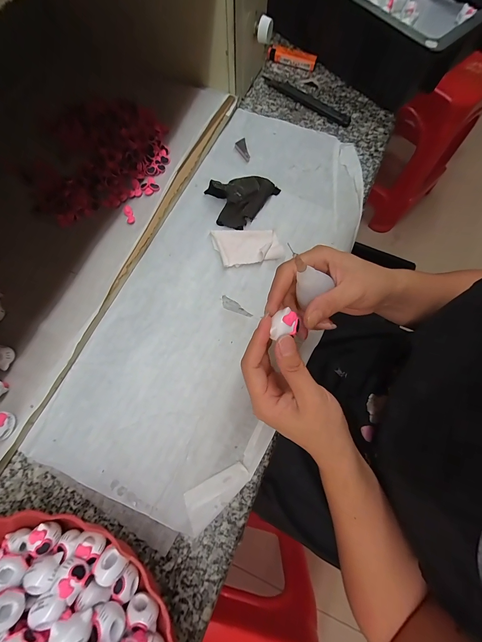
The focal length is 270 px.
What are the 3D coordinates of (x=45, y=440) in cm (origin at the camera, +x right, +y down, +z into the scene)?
(-19.1, 11.7, 26.5)

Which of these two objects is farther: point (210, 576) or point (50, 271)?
point (50, 271)

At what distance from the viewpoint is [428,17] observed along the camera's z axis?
498 millimetres

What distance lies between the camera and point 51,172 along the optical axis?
1.122ft

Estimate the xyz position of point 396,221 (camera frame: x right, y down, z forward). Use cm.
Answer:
(73.8, -47.1, 128.7)

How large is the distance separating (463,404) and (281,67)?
55.2cm

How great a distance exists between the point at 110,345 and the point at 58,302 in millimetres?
74

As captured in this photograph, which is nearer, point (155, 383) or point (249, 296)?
point (155, 383)

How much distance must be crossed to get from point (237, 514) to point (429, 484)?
0.163m

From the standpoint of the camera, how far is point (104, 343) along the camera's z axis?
0.296 m

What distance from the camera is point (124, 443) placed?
26.6cm

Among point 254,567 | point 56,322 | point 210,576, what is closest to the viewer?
point 210,576

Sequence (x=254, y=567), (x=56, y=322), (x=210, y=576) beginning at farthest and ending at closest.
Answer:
(x=254, y=567) → (x=56, y=322) → (x=210, y=576)

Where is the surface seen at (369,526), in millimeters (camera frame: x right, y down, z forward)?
(104, 167, 219)

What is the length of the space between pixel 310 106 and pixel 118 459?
53.1 centimetres

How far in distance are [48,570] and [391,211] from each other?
1.505m

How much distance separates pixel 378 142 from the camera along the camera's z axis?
39.9cm

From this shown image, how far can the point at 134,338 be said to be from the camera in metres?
0.297

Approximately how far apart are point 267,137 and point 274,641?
778mm

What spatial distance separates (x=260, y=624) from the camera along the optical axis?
45.1 cm

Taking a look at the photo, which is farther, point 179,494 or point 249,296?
point 249,296

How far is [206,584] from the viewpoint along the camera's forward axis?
23.6 centimetres

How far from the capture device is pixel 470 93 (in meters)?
0.902
